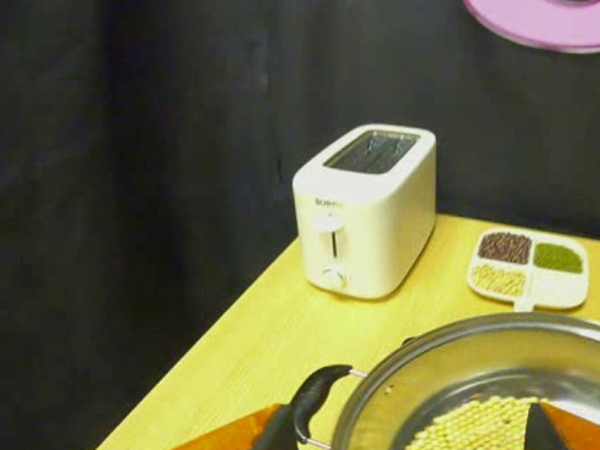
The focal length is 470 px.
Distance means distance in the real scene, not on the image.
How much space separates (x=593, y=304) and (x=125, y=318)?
2.145 feet

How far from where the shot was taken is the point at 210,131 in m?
0.74

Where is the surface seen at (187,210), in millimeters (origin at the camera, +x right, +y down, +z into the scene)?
(-191, -26, 761)

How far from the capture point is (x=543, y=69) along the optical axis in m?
0.50

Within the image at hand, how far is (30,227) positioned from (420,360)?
47.1 cm

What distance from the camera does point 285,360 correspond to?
46.9 centimetres

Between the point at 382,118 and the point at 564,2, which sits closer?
the point at 564,2

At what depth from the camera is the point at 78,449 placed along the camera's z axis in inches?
22.89

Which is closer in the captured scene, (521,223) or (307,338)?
(307,338)

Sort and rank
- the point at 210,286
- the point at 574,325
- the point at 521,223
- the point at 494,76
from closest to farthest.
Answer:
the point at 574,325 → the point at 494,76 → the point at 521,223 → the point at 210,286

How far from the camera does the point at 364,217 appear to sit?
483 mm

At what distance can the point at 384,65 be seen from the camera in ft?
2.07

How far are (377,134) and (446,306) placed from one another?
0.29m

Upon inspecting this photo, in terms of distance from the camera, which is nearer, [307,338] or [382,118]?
[307,338]

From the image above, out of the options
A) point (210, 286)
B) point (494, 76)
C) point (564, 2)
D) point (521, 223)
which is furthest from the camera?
point (210, 286)

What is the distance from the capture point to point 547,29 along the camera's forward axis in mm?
471

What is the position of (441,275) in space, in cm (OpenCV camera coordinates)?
(17.8, 7.4, 56.3)

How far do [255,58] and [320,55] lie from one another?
0.11 metres

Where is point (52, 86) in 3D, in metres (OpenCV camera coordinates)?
(-0.306, -0.177, 0.471)

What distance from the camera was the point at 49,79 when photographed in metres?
0.47

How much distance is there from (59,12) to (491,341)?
59.4 centimetres

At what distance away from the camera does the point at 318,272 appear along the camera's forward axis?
21.54 inches

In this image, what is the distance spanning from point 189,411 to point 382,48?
1.917 ft
